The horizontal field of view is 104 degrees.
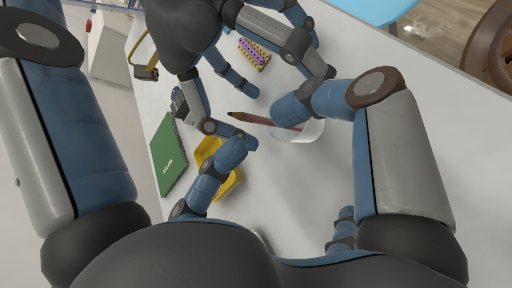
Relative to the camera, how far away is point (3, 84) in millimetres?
51

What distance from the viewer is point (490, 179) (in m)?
0.176

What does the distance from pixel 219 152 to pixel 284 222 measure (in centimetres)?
19.6

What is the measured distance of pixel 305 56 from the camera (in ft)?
0.555

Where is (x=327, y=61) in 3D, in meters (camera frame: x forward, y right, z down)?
(0.293, 0.103, -0.119)

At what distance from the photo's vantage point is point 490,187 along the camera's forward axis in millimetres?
175

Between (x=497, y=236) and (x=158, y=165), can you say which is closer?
(x=497, y=236)

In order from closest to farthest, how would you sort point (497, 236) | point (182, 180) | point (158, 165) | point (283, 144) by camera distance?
point (497, 236), point (283, 144), point (182, 180), point (158, 165)

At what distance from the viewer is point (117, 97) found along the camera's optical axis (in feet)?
5.291

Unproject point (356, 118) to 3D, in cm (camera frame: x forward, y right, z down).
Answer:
(8.0, 4.0, -1.0)

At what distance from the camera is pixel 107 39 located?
1.466m

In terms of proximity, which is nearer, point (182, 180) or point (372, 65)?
point (372, 65)

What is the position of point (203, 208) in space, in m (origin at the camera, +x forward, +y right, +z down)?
(0.157, -0.041, 0.050)

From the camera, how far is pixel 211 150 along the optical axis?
44.9 cm

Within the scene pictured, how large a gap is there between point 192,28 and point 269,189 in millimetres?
249

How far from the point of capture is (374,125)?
0.070m

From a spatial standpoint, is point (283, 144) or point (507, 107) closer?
point (507, 107)

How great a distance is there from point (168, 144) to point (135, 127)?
1132mm

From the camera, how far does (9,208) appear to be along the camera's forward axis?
0.785 meters

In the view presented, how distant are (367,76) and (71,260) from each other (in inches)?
4.38

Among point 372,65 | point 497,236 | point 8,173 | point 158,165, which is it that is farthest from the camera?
point 8,173

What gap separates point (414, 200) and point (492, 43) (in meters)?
0.726

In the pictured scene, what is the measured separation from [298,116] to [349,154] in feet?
0.523
